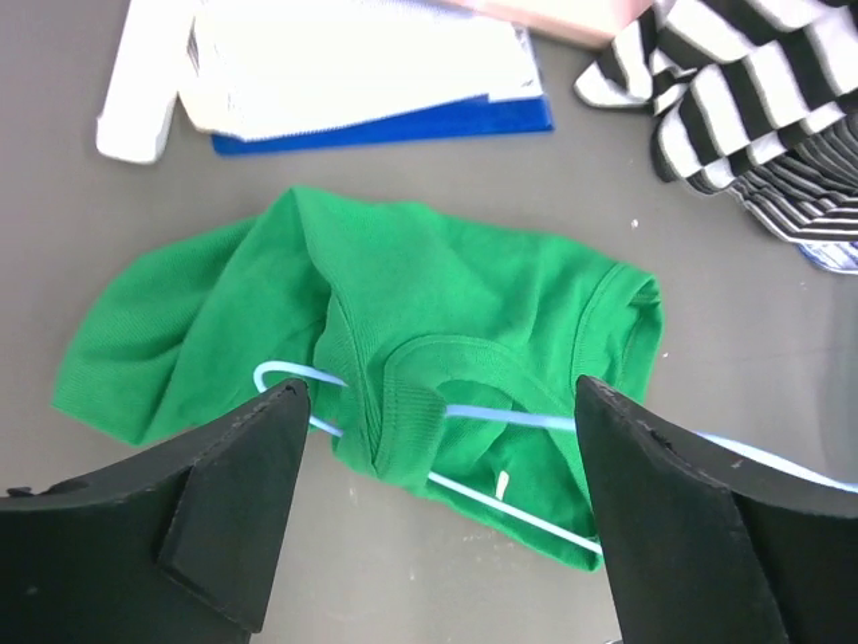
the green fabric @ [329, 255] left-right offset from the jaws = left by 5.4 centimetres
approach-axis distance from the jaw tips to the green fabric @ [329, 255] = 10.8 centimetres
